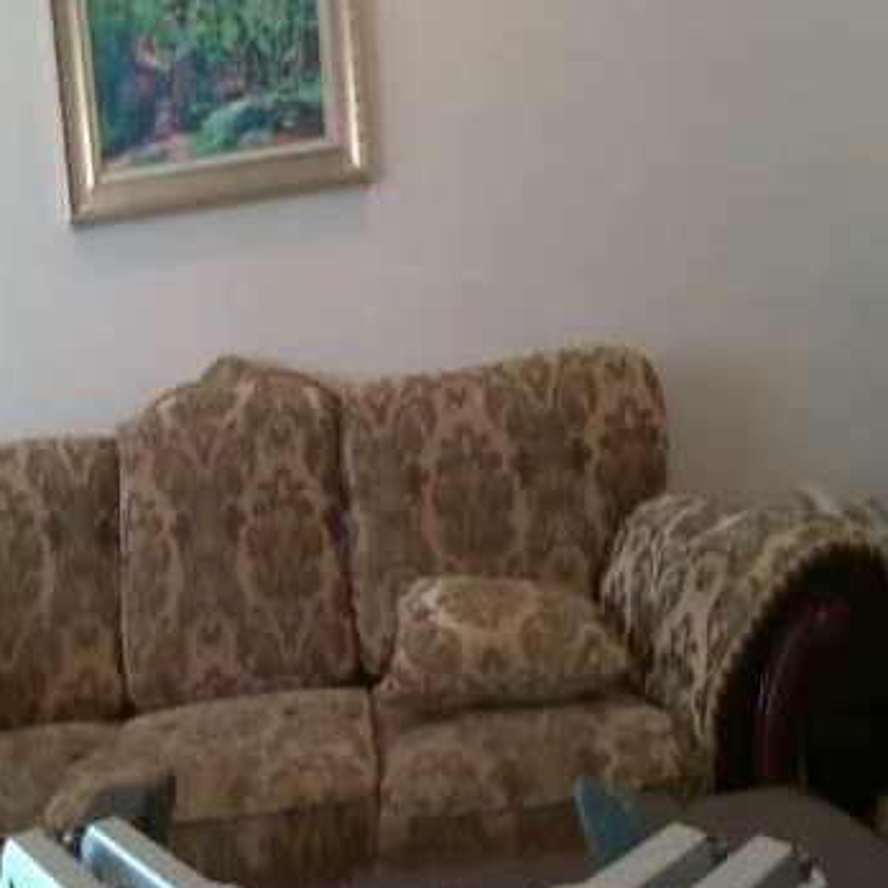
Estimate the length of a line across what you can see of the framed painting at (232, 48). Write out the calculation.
Actual size ≈ 78.8 cm
Edges: (56, 61), (359, 40)
Apparent size = √((359 − 56)² + (61 − 40)²) = 304 px
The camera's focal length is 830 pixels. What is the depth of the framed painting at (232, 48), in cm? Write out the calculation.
Distance from the camera = focal length × actual size / apparent size = 830 × 78.8 / 304 = 215.1 cm
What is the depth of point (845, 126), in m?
2.114
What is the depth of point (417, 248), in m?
2.172
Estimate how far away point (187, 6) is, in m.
2.147
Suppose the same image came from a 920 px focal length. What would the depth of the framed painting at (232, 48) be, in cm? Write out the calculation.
Distance from the camera = focal length × actual size / apparent size = 920 × 78.8 / 304 = 238.5 cm
